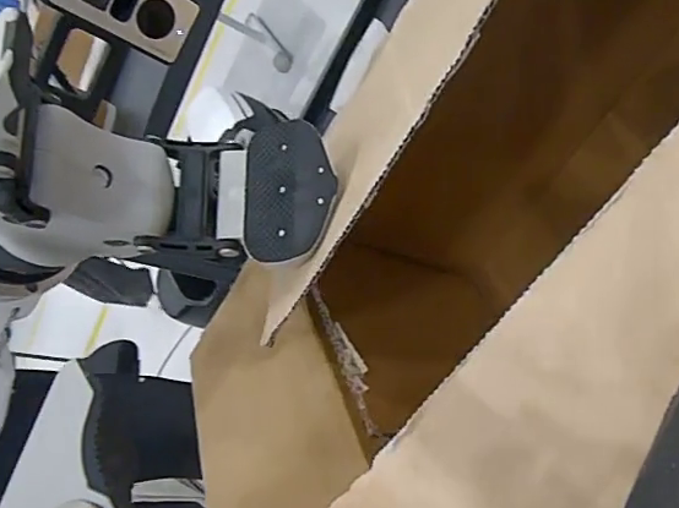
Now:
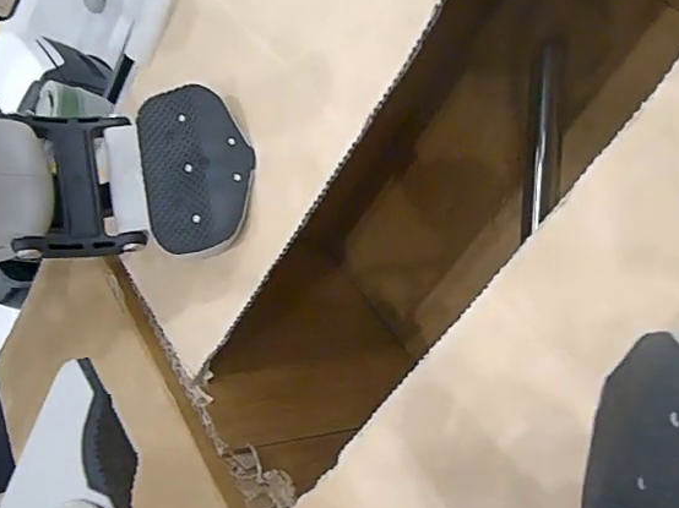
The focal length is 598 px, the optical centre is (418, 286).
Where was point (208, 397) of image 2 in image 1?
[365, 386]
